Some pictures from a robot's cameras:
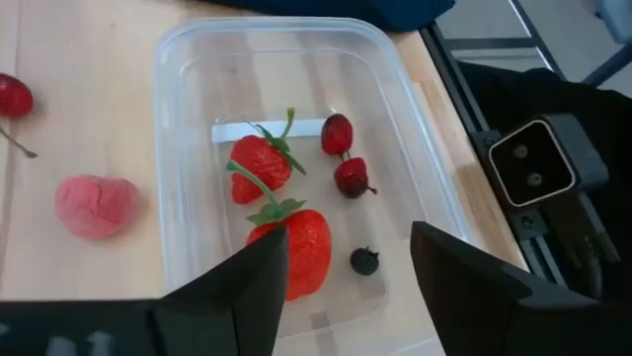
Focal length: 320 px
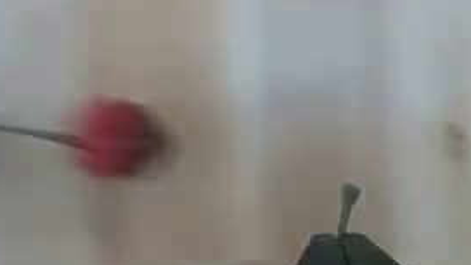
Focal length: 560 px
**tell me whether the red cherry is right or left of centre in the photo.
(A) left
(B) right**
(A)

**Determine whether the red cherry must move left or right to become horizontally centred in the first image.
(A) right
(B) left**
(A)

